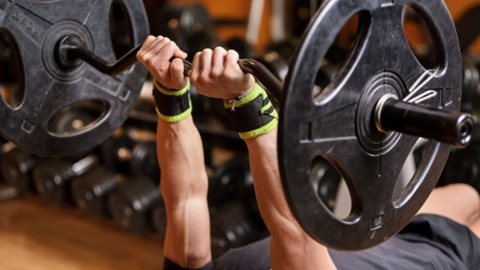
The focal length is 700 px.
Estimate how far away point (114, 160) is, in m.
2.54
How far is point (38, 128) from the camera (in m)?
1.33
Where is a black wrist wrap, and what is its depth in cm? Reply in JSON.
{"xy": [250, 115], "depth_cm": 107.7}
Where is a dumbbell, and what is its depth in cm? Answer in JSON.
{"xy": [60, 177], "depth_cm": 246.8}
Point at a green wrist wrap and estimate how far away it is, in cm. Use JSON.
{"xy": [252, 114], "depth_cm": 107.7}
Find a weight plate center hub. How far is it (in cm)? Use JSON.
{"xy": [368, 112], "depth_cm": 103.1}
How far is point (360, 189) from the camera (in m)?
1.05
